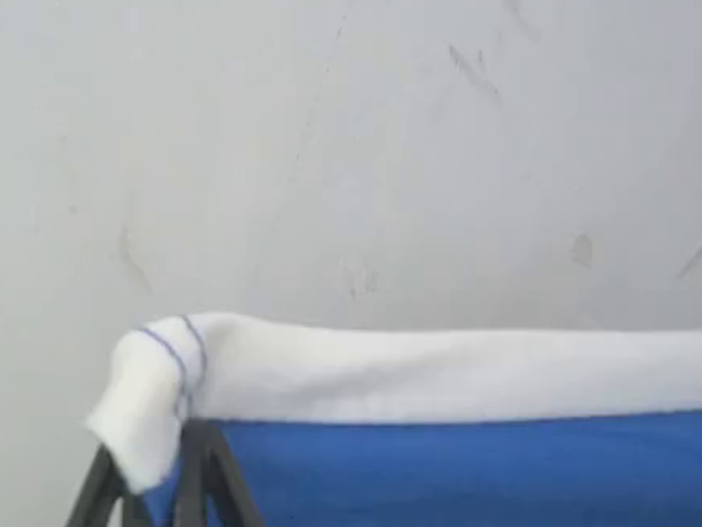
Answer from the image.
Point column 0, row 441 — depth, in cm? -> 32.5 cm or so.
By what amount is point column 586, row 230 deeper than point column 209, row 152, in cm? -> Estimated 6.1 cm.
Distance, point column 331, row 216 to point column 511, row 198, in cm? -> About 7.3 cm apart.
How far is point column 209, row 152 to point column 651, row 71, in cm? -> My estimate is 16.7 cm.
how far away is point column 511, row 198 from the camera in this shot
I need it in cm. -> It's about 33.5 cm away.
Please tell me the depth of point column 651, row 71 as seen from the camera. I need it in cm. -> Close to 32.5 cm.
